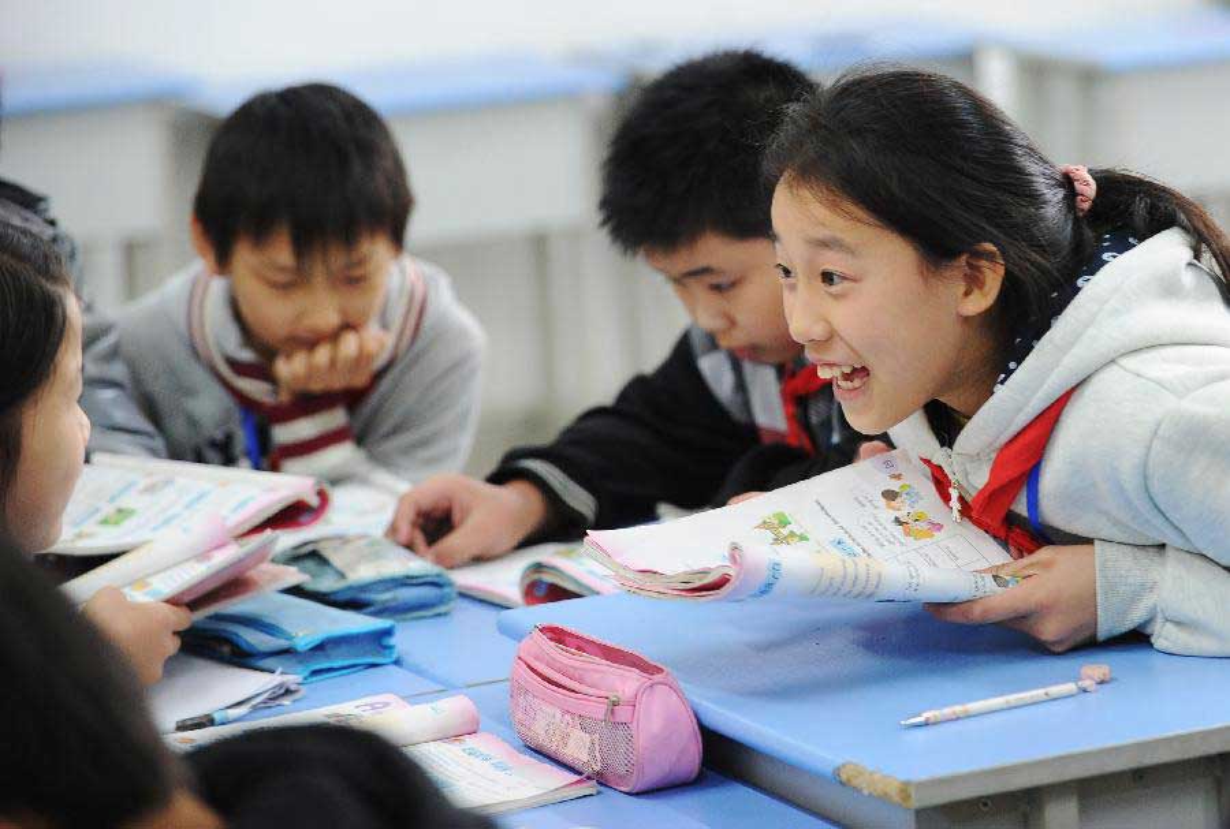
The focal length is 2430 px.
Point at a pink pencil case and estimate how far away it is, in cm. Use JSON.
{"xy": [603, 710], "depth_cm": 160.4}
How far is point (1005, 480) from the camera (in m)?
1.747
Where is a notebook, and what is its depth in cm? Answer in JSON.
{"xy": [435, 751], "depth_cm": 166.6}
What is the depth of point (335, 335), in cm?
267.8
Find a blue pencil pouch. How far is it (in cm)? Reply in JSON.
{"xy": [293, 637], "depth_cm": 192.4}
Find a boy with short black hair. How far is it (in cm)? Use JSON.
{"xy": [709, 368], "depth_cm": 242.8}
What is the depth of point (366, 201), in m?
2.587
